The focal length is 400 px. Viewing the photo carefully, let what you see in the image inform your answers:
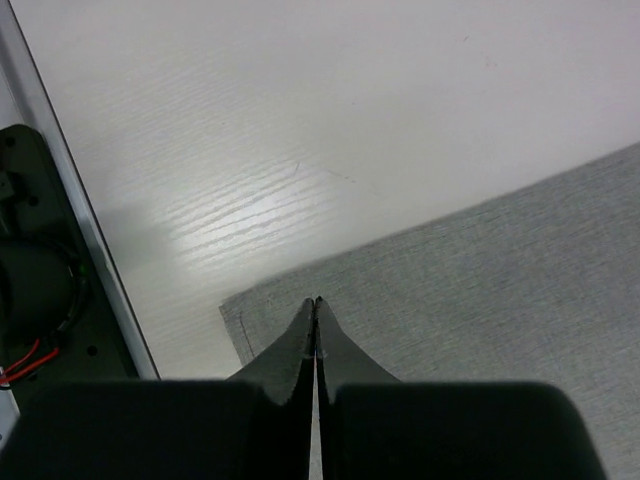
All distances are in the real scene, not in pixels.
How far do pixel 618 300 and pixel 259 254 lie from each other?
0.238m

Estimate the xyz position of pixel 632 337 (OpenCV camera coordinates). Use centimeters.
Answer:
(20.6, 6.4, 25.9)

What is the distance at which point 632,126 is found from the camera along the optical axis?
0.859 feet

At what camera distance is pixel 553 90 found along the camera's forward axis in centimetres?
26.2

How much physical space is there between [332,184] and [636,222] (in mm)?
202

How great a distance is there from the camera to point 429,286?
0.258m

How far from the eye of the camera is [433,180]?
260 millimetres

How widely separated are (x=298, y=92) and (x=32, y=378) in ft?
0.818

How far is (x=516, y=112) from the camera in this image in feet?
0.856

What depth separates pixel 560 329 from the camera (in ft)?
0.848

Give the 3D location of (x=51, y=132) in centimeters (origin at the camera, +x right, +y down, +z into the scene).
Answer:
(-17.8, -7.1, 25.9)

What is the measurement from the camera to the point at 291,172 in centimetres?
25.9

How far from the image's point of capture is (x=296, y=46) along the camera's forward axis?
261mm

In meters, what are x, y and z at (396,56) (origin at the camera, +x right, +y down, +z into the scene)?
(0.050, -0.121, 0.261)

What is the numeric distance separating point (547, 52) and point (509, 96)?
0.039 meters

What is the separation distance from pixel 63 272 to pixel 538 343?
0.300 metres

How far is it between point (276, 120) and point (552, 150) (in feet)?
0.600

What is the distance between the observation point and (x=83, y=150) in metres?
0.259
